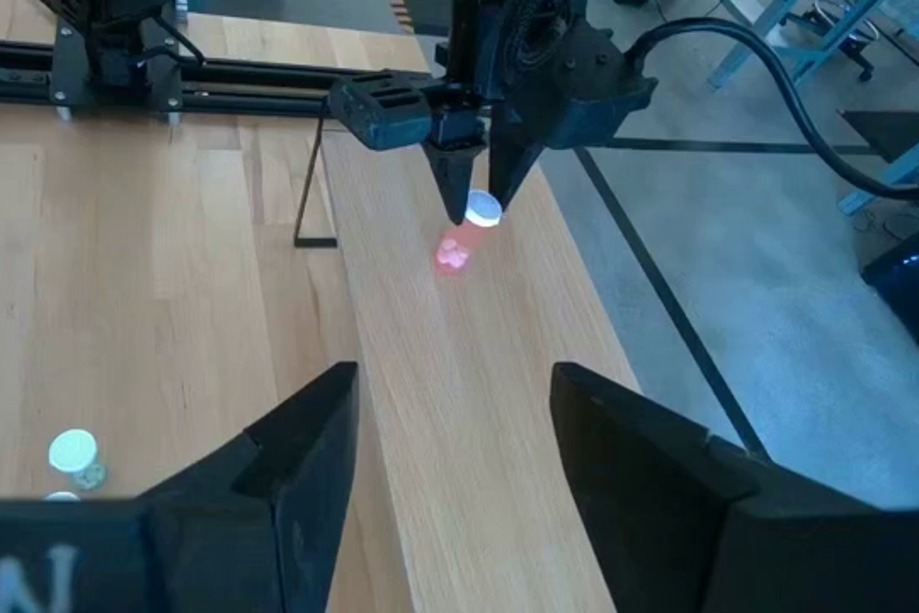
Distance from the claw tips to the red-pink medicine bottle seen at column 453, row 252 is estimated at 29 centimeters.
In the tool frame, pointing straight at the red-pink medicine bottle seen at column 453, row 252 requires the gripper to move down.
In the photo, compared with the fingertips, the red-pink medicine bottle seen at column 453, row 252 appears higher.
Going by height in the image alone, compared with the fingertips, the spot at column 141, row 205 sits higher.
